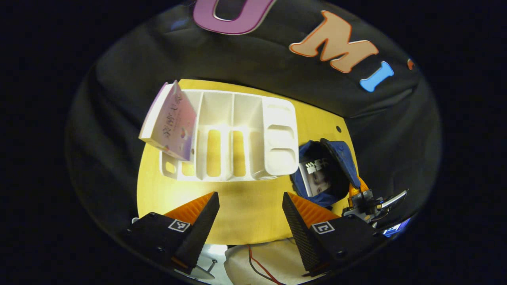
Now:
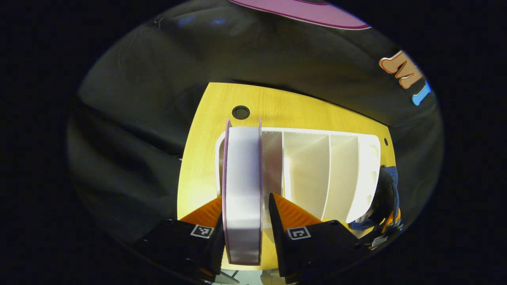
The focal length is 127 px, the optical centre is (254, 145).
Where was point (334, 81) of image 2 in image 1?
[268, 73]
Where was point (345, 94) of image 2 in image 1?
[282, 83]
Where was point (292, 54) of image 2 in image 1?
[231, 57]
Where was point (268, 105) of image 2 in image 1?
hidden
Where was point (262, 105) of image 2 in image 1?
hidden
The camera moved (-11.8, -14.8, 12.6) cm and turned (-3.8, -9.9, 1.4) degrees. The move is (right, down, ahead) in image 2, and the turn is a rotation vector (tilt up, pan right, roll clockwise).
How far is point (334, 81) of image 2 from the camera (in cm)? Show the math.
Match in image 1: (268, 73)
Lens distortion: too large to triangulate
Depth ≈ 27.5 cm
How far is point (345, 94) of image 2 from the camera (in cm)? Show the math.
Match in image 1: (282, 83)
Lens distortion: too large to triangulate
Depth ≈ 32.1 cm
